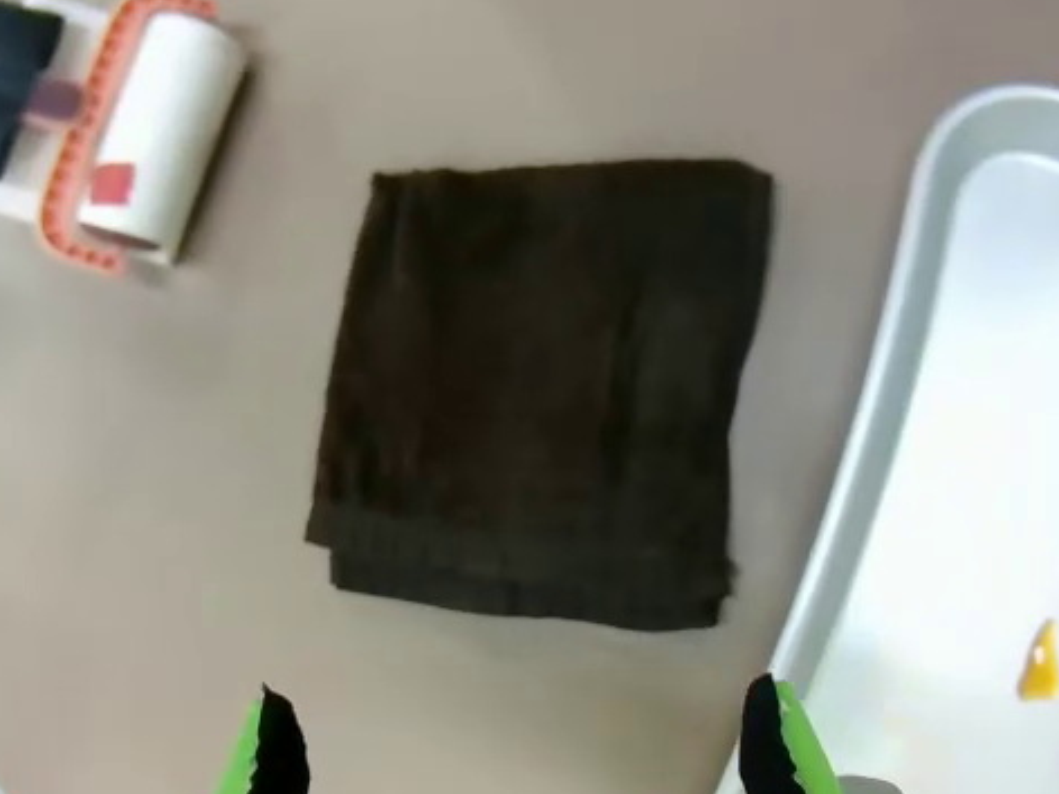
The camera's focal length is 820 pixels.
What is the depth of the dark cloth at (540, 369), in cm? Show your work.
Physical size ≈ 16.6 cm
Endpoints: (512, 615), (564, 167)
Size in pixels = √((564 − 512)² + (615 − 167)²) = 451 px
Depth = focal length × physical size ÷ size in pixels = 820 × 16.6 ÷ 451 = 30.2 cm
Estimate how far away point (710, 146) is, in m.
0.278
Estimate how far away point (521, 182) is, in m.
0.299
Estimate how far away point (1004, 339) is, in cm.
23.5
